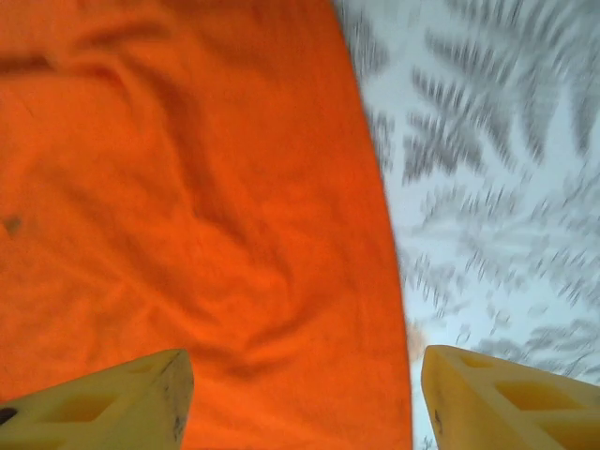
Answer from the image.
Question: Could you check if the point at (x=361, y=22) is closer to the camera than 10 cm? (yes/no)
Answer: No.

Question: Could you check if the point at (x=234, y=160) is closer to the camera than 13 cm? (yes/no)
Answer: No.

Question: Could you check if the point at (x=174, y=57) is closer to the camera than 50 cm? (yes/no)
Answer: Yes.

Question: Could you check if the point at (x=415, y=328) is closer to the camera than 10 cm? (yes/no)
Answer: No.

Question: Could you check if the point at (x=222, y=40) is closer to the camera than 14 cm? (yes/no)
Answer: No.

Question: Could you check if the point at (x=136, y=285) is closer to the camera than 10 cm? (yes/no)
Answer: No.

